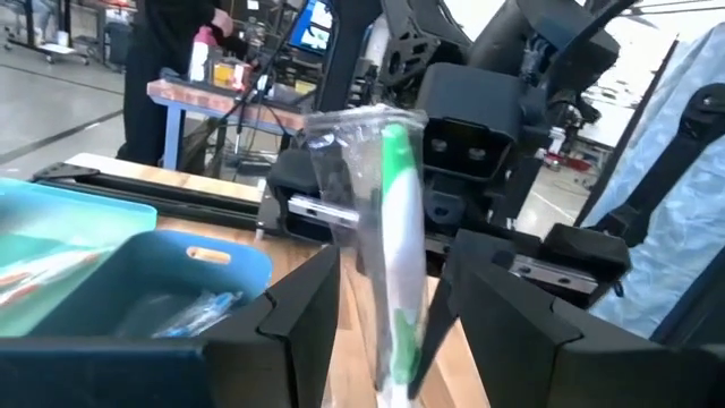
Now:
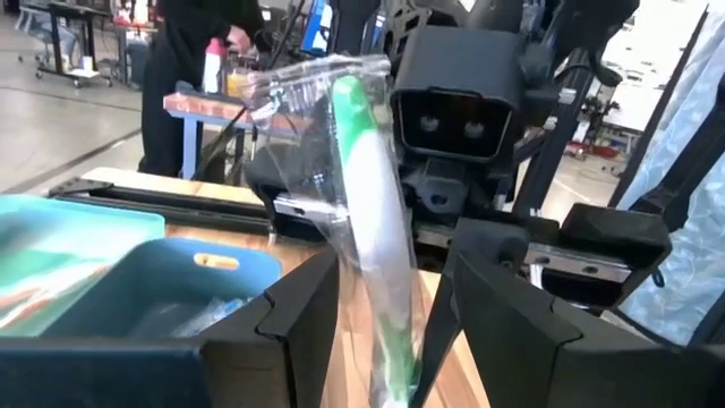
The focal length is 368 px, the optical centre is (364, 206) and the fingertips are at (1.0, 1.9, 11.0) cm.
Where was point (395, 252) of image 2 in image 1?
[414, 262]
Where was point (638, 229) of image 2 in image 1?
[605, 249]
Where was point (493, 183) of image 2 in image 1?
[487, 199]
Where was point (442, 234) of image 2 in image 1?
[439, 241]
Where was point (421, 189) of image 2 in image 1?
[427, 202]
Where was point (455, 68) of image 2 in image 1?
[468, 104]
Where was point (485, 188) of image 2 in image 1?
[479, 204]
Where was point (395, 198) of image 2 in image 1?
[420, 218]
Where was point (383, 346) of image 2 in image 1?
[393, 338]
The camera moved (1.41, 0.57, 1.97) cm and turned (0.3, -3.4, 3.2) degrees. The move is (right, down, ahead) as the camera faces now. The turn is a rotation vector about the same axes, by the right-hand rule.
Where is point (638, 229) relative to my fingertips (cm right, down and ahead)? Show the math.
Match in image 1: (605, 249)
Lens distortion: small
Corrected for the turn = (605, 249) rotated by (-0.3, 3.4, -3.2) degrees = (640, 238)
Parallax in y = 238 − 229 = 9 px, too small to triangulate
Depth by eye ≈ 14.6 cm
Right of the camera = (x − centre x) × depth ÷ focal length = (638 − 364) × 14.6 ÷ 368 = 10.9 cm
Down from the camera = (y − centre y) × depth ÷ focal length = (229 − 206) × 14.6 ÷ 368 = 0.9 cm
Offset = (right, down, depth) − fingertips = (10.9, 0.9, 14.6) − (1.0, 1.9, 11.0) = (9.9, -1.0, 3.6) cm
Would the fingertips close on that exact spot? no
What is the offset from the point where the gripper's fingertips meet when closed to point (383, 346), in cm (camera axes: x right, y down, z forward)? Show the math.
Match in image 1: (393, 338)
Lens distortion: small
Corrected for the turn = (393, 338) rotated by (-0.3, 3.4, -3.2) degrees = (423, 339)
Parallax in x = 423 − 383 = 40 px
Pixels from centre = 423 − 364 = 59 px
Depth = (focal length × move right − pixels from centre × move ahead) ÷ parallax = (368 × 1.41 − 59 × 1.97) ÷ 40 = (518.88 − 116.23) ÷ 40 = 402.65 ÷ 40 = 10.1 cm
Right of the camera = (x − centre x) × depth ÷ focal length = (383 − 364) × 10.1 ÷ 368 = 0.5 cm
Down from the camera = (y − centre y) × depth ÷ focal length = (346 − 206) × 10.1 ÷ 368 = 3.8 cm
Offset = (right, down, depth) − fingertips = (0.5, 3.8, 10.1) − (1.0, 1.9, 11.0) = (-0.5, 1.9, -0.9) cm
Would the fingertips close on that exact spot? maybe
